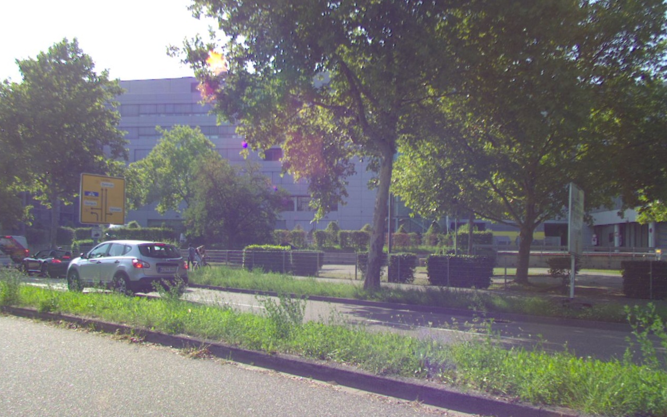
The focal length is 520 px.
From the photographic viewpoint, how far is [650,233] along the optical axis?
63.3 metres

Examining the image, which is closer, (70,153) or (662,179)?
(662,179)

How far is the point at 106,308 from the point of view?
9.15 meters

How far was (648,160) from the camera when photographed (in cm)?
1935

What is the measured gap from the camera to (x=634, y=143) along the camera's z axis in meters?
23.8

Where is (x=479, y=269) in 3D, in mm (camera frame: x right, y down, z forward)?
(6184, 2547, 22612)

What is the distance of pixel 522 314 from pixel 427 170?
38.9ft

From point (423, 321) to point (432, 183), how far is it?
46.2ft

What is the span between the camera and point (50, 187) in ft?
105

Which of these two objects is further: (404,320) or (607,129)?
(607,129)

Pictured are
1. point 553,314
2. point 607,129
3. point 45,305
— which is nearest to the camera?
point 45,305

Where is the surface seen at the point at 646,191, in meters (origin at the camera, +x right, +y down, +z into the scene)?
(12.80, -0.66, 22.29)

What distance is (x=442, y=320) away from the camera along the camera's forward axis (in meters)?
11.6

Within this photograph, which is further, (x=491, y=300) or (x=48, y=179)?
(x=48, y=179)

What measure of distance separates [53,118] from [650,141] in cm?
2884

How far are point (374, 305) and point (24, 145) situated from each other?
24.4m

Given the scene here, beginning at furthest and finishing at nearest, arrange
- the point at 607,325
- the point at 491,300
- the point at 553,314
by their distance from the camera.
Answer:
the point at 491,300 > the point at 553,314 > the point at 607,325

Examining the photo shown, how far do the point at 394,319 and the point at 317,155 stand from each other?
9153 mm

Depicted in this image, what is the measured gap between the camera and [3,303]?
10111mm

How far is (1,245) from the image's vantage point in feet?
85.5

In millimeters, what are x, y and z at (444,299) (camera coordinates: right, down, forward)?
(2936, 2360, 14098)

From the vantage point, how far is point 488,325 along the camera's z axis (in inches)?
432

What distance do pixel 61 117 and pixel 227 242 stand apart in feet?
63.4
